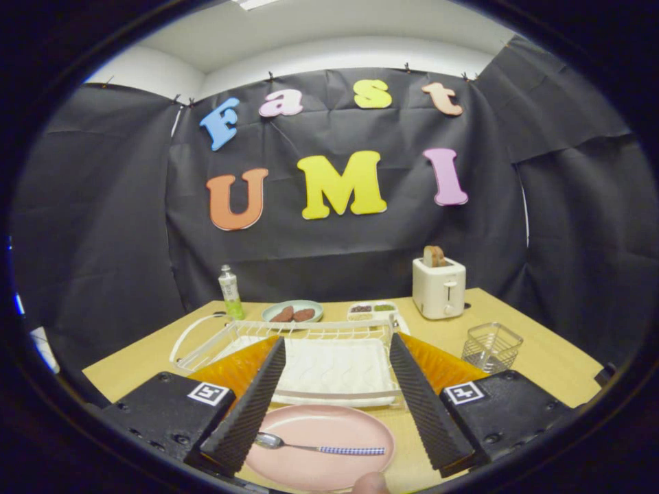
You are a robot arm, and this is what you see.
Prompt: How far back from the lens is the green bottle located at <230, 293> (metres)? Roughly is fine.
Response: 0.65 m

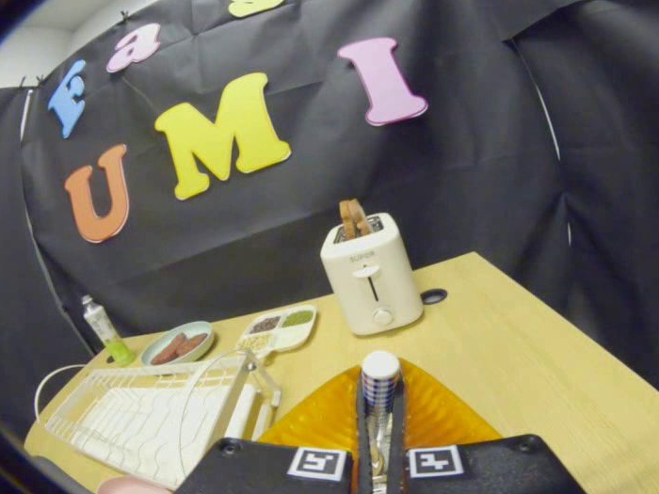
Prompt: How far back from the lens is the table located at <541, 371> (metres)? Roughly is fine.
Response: 0.23 m

